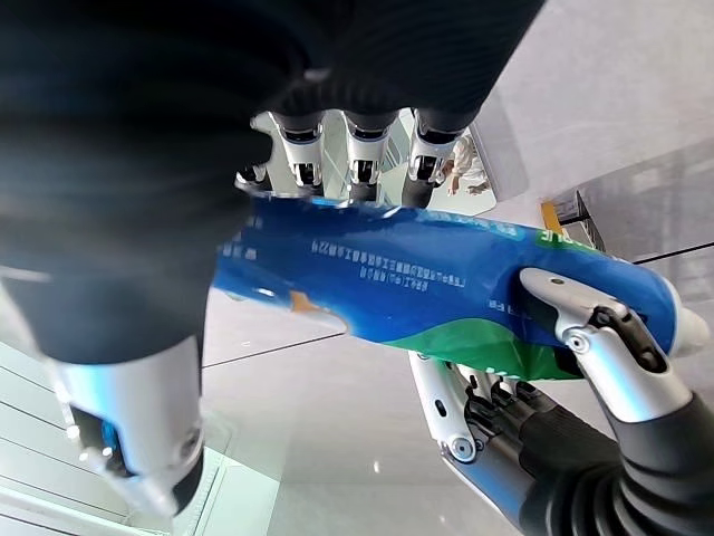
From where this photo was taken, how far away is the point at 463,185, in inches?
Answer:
about 21.8 in
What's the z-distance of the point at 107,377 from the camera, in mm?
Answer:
about 61 mm
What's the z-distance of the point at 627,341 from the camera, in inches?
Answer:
about 4.1 in
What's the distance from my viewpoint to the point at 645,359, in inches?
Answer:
about 4.0 in
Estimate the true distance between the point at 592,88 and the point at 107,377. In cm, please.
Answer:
about 56.5 cm
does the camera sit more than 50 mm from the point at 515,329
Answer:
yes
